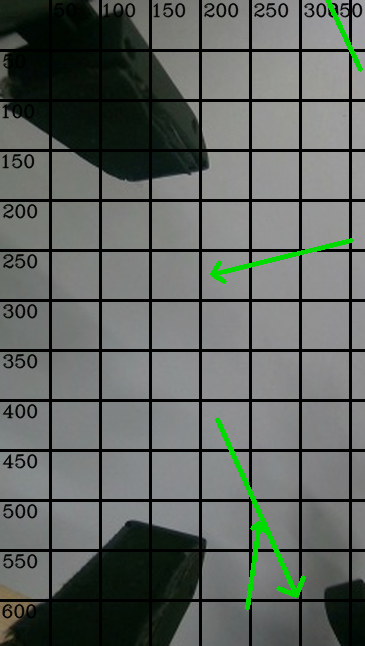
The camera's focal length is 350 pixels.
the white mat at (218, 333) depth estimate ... 20 cm
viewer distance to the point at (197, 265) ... 19 cm
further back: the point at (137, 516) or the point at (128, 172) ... the point at (137, 516)
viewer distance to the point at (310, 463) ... 24 cm
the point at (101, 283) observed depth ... 16 cm
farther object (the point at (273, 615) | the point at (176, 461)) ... the point at (273, 615)
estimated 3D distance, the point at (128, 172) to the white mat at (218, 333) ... 12 cm
